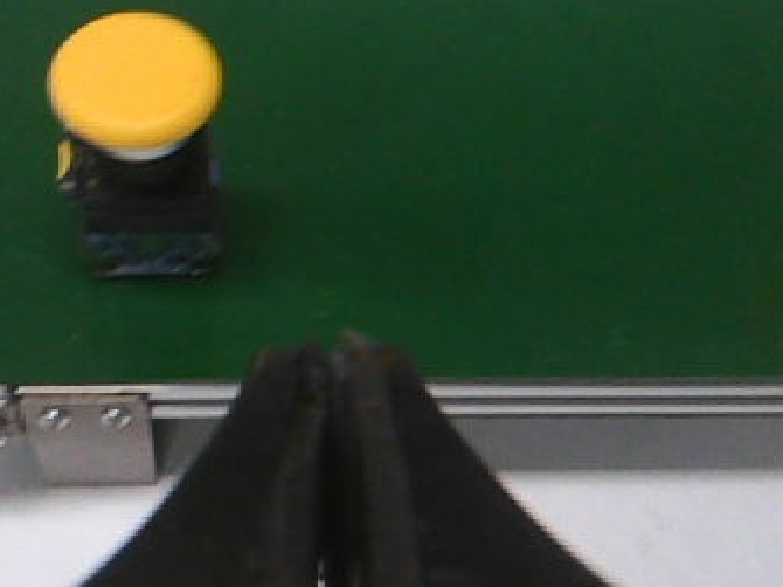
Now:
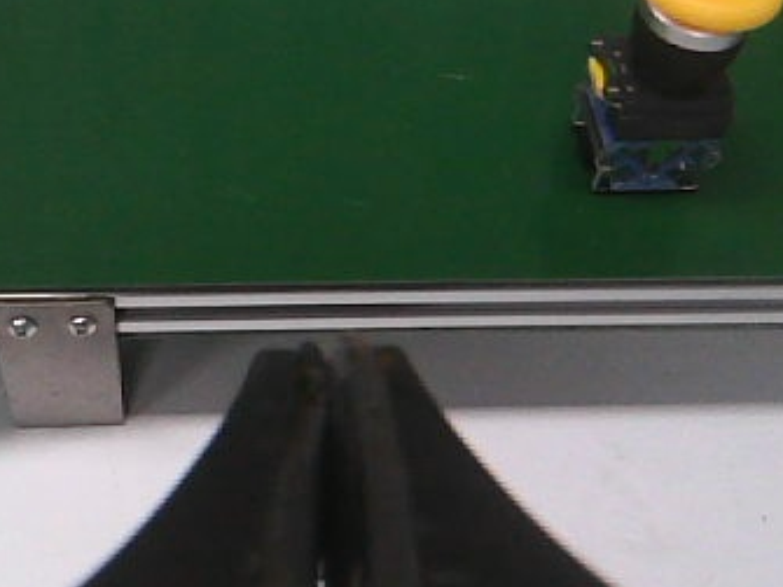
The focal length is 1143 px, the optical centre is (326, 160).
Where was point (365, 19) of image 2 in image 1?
[406, 67]
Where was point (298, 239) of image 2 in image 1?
[337, 325]
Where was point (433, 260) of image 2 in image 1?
[477, 349]
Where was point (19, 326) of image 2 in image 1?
[52, 417]
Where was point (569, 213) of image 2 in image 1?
[617, 295]
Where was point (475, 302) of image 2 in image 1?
[520, 393]
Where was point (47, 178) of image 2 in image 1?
[78, 255]
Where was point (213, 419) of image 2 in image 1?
hidden
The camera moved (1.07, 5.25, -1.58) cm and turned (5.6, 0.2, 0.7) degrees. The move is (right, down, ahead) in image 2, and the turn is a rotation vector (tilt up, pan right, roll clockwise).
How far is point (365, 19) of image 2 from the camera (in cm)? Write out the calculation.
In image 1: (406, 67)
Lens distortion: small
Corrected for the turn = (406, 67) rotated by (-5.6, -0.2, -0.7) degrees = (401, 178)
Disparity in y = 178 − 19 = 159 px
Pixels from centre = 178 − 160 = 18 px
Depth = (focal length × move down − pixels from centre × move ahead) ÷ disparity = (1143 × 5.25 − 18 × (-1.58)) ÷ 159 = (6000.75 − (-28.44)) ÷ 159 = 6029.19 ÷ 159 = 37.9 cm
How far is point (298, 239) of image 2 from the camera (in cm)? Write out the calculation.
In image 1: (337, 325)
Lens distortion: small
Corrected for the turn = (337, 325) rotated by (-5.6, -0.2, -0.7) degrees = (336, 441)
Disparity in y = 441 − 239 = 202 px
Pixels from centre = 441 − 160 = 281 px
Depth = (focal length × move down − pixels from centre × move ahead) ÷ disparity = (1143 × 5.25 − 281 × (-1.58)) ÷ 202 = (6000.75 − (-443.98)) ÷ 202 = 6444.73 ÷ 202 = 31.9 cm
